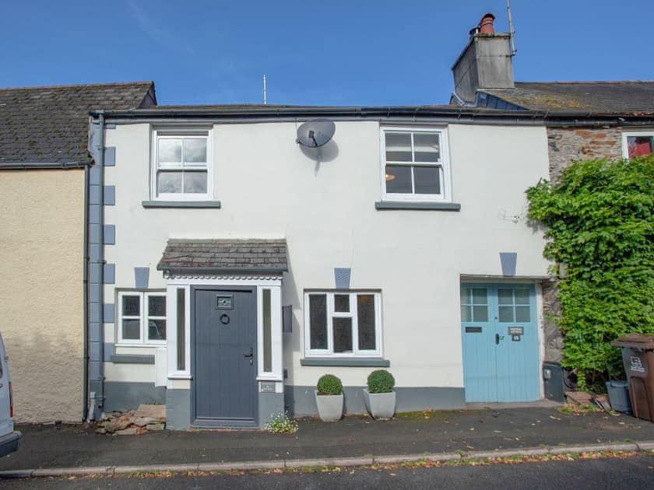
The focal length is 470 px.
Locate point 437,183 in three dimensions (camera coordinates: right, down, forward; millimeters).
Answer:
(2200, -1212, 9242)

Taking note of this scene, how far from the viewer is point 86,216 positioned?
870 cm

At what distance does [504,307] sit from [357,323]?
9.83ft

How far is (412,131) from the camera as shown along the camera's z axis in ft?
30.3

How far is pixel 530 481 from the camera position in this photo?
18.0 ft

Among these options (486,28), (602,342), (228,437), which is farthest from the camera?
(486,28)

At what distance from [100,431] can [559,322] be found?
27.5 feet

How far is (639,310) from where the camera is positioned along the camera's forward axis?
27.0 ft

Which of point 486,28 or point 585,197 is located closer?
point 585,197

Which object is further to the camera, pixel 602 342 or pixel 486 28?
pixel 486 28

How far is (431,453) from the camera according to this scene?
20.7 feet

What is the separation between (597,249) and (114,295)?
29.4ft

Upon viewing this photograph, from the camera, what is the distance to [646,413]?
24.7ft

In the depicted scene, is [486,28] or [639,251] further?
[486,28]

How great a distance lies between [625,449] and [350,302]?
4.69m

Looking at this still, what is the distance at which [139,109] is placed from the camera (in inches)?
371

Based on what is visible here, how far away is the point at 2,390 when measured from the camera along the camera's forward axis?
525cm

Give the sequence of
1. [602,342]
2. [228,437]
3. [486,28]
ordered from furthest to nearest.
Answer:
[486,28]
[602,342]
[228,437]

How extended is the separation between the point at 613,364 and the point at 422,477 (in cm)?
492

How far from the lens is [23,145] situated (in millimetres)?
9305

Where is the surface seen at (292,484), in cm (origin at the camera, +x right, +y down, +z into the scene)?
(-41, 284, 552)

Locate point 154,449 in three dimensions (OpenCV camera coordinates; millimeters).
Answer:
(-2486, 2946, 6719)

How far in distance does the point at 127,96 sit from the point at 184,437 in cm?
742
